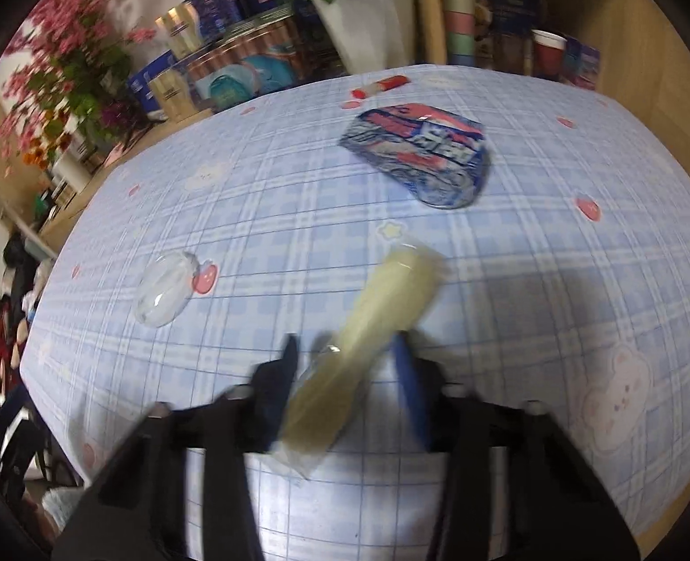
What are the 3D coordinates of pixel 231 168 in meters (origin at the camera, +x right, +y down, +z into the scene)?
(-0.122, -0.120, 0.259)

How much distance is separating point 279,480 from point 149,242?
251mm

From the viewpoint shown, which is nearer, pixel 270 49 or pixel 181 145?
pixel 270 49

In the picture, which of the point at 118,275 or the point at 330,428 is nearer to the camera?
the point at 330,428

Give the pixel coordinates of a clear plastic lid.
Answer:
(164, 291)

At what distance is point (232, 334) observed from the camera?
15.4 cm

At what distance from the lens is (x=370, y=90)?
28.4cm

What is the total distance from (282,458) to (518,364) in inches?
4.91

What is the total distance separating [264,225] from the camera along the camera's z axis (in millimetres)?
196

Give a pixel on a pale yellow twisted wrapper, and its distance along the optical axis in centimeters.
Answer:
(373, 313), 12.8 centimeters

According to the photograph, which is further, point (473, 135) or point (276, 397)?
point (473, 135)

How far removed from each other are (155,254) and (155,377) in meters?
0.126

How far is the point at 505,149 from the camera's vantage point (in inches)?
7.49

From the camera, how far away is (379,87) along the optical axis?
0.287 meters

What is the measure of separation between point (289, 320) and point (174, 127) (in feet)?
2.471

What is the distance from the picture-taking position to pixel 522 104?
232mm

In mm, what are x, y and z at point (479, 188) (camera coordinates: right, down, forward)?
(96, -66, 172)

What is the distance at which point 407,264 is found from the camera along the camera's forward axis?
135mm

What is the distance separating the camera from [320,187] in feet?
0.671
